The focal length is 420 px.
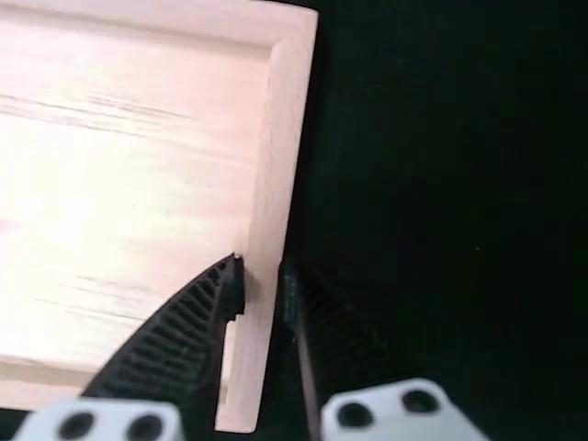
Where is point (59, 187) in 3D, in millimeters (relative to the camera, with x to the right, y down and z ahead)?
(-63, -7, 115)

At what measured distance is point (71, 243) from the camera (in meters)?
0.120

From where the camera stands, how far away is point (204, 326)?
0.096 metres

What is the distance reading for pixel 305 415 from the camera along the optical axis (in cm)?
13.7

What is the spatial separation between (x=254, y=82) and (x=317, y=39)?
0.022 m

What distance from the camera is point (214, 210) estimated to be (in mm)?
119

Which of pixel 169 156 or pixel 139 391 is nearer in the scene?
pixel 139 391

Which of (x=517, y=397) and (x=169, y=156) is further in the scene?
(x=517, y=397)

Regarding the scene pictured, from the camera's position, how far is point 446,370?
0.452ft

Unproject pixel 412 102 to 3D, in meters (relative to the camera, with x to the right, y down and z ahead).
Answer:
(0.035, -0.031, 0.118)

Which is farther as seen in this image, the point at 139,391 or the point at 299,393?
the point at 299,393

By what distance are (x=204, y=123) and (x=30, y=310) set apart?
7.8 cm

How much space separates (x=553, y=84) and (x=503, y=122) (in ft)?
0.053

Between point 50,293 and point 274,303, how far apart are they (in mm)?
67

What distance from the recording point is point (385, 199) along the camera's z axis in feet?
0.409

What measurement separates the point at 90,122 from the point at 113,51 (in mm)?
19

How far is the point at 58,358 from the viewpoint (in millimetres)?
130

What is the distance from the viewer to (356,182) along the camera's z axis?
123 mm

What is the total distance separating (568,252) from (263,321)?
0.095m

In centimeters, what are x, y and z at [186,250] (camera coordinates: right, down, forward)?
(-3.0, 1.1, 12.2)

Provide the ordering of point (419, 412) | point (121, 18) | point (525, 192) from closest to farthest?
point (419, 412)
point (121, 18)
point (525, 192)

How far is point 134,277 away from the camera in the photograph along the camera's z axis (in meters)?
0.123

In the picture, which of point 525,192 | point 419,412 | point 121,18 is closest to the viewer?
point 419,412
